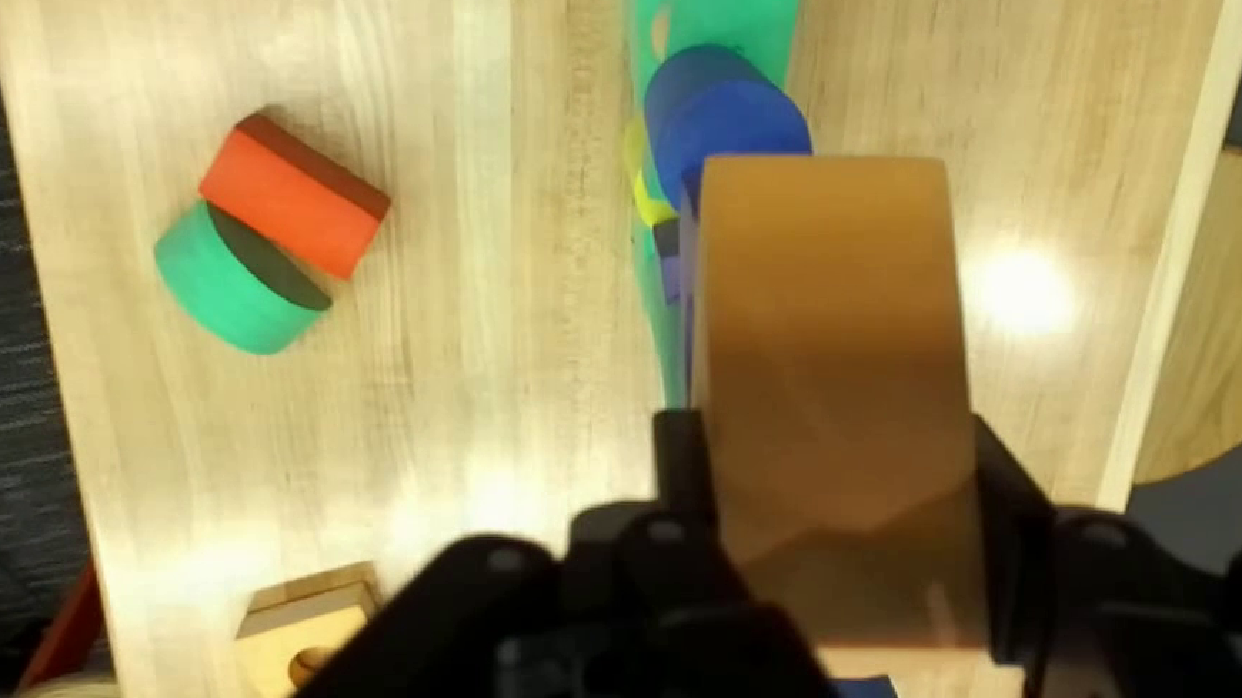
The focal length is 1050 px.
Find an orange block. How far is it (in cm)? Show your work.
Position in the image: (276, 183)
Edge pixels: (220, 148), (368, 242)
Apparent span = √((368 − 220)² + (242 − 148)²) = 175 px
Real span ≈ 7.5 cm
Distance = focal length × real span ÷ apparent span = 1050 × 7.5 ÷ 175 = 45.0 cm
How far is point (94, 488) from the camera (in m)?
0.570
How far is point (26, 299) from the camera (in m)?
1.457
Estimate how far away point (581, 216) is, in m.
0.526
